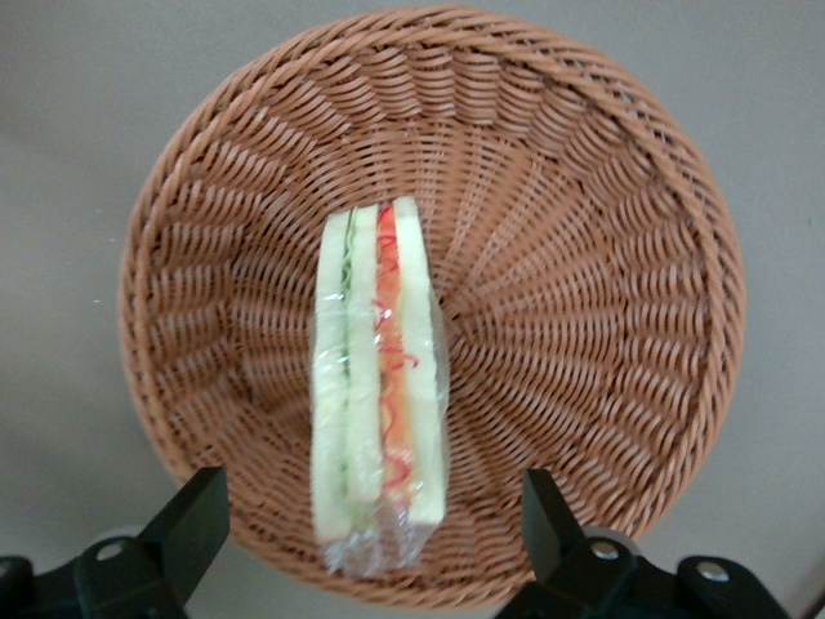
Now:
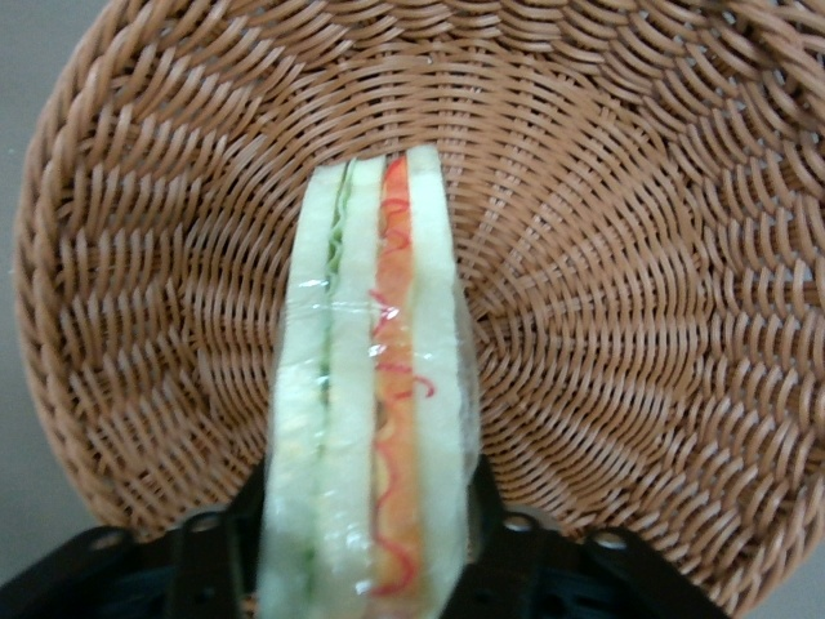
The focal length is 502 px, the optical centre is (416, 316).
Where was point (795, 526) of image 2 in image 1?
[682, 452]
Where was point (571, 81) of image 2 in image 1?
[509, 144]
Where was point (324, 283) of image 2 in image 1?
[340, 296]
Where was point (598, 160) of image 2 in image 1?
[531, 199]
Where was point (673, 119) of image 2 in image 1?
[581, 168]
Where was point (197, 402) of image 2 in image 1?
[243, 393]
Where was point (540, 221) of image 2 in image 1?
[492, 244]
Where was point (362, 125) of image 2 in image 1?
[360, 182]
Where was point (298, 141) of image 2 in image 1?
[314, 195]
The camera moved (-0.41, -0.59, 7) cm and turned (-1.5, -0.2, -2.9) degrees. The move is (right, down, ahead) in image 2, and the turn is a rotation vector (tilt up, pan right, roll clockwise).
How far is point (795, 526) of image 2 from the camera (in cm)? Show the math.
Same point in image 1: (682, 452)
Lens distortion: small
Corrected for the turn = (682, 452) rotated by (1.5, 0.2, 2.9) degrees = (676, 451)
Shift in x = 676 - 795 = -119 px
Pixels from centre = 676 - 416 = 260 px
Depth = (focal length × move right - pixels from centre × move ahead) / shift = (502 × (-0.41) - 260 × 7) / (-119) = (-205.82 - 1820) / (-119) = -2025.82 / (-119) = 17.0 cm
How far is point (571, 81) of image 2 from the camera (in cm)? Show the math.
Same point in image 1: (509, 144)
Lens distortion: small
Corrected for the turn = (509, 144) rotated by (1.5, 0.2, 2.9) degrees = (521, 134)
Shift in y = 134 - 81 = 53 px
Pixels from centre = 134 - 316 = -182 px
Depth = (focal length × move down - pixels from centre × move ahead) / shift = (502 × (-0.59) - (-182) × 7) / 53 = (-296.18 - (-1274)) / 53 = 977.82 / 53 = 18.4 cm
